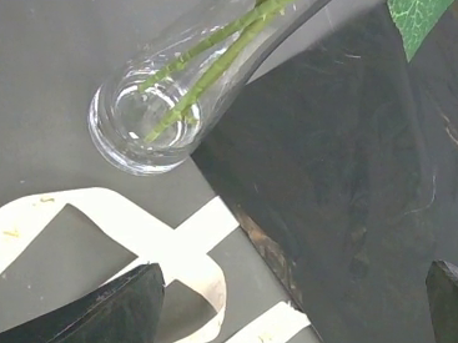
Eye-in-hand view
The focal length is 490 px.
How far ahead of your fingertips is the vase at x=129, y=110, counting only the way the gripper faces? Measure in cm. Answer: 15.8 cm
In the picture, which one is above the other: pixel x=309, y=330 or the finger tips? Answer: The finger tips
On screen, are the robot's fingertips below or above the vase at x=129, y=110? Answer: Below
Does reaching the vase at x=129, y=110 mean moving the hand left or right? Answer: Left
